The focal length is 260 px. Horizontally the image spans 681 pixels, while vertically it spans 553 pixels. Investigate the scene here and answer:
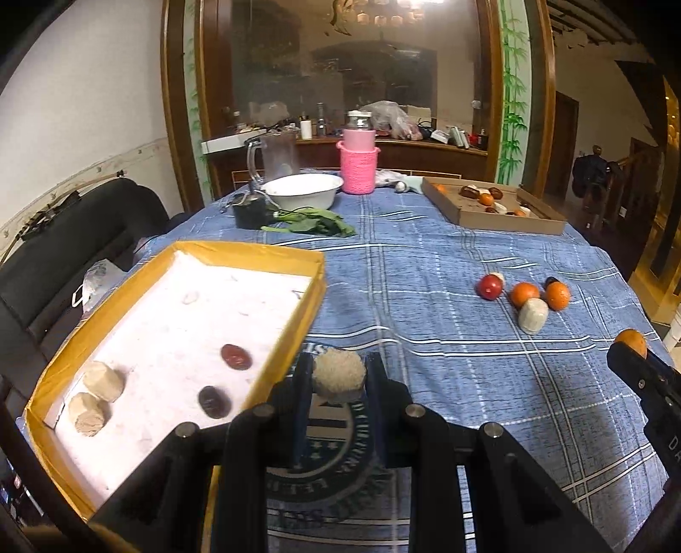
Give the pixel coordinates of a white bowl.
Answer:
(304,189)

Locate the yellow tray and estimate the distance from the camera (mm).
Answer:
(238, 251), 303 mm

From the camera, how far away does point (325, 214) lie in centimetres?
37.9

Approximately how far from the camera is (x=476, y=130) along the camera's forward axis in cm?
84.8

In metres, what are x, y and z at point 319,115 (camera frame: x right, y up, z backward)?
(-0.080, 0.746, -0.913)

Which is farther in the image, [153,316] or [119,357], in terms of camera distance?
[153,316]

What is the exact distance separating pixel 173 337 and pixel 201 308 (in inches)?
1.90

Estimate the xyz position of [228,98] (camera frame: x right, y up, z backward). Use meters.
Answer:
(-0.548, 0.973, -0.952)

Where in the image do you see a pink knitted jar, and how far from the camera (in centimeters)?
(358, 164), 49.6 centimeters

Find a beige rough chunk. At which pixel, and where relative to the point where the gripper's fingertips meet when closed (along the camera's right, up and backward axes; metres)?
(339, 371), offset (0.001, 0.002, 0.024)

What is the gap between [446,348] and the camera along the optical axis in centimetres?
21.8

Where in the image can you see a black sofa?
(72,243)

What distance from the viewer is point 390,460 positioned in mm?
64

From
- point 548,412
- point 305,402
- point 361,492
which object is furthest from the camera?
point 548,412

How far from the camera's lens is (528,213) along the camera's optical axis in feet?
1.522

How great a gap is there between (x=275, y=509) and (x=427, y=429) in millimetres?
125

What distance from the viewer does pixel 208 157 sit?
1.013 meters

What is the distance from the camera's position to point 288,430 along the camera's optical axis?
7.3 cm

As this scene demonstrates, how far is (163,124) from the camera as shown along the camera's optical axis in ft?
3.500

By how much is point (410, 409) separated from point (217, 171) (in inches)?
51.27

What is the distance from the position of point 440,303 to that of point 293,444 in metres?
0.233

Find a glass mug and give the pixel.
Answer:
[274, 158]

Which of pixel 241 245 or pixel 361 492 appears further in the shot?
pixel 241 245
